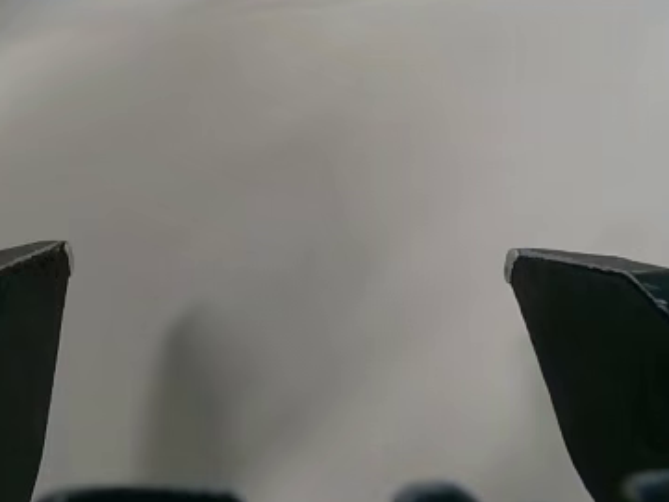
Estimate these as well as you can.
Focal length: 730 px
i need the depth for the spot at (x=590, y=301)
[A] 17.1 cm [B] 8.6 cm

B

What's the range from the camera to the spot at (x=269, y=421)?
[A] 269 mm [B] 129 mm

B

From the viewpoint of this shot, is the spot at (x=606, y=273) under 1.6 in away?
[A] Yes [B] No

B

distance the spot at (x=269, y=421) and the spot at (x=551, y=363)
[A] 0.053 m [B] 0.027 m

A

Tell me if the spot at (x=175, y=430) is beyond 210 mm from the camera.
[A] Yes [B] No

B

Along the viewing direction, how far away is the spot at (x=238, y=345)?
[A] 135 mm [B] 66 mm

A

